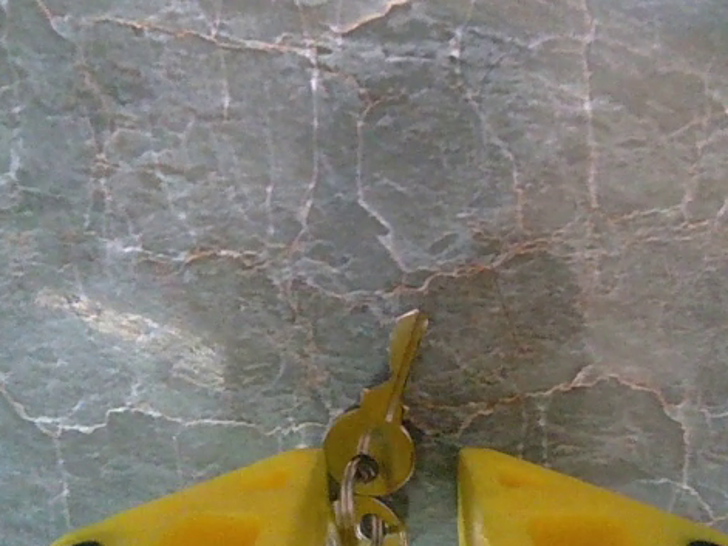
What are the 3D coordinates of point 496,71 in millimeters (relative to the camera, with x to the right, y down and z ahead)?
(17, -26, 77)

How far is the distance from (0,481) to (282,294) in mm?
57

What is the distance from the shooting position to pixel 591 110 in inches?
3.05

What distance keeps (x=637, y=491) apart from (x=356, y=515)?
0.043m

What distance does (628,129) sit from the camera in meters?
0.078

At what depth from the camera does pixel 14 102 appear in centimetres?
8.3

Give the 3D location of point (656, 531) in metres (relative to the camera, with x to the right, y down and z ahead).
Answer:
(0.032, 0.028, 0.066)

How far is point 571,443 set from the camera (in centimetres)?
9.1

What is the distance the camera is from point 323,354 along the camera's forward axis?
0.295 ft

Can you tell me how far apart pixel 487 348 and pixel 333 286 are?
0.024 meters

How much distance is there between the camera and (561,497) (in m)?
0.074

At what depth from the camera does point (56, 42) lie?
3.17 inches

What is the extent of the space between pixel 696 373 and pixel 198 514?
71mm

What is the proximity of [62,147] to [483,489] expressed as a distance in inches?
2.87

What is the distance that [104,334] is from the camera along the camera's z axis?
92 mm

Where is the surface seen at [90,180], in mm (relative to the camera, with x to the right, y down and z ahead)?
(-38, -13, 85)

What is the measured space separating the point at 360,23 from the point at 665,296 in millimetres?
56

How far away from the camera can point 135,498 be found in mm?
100
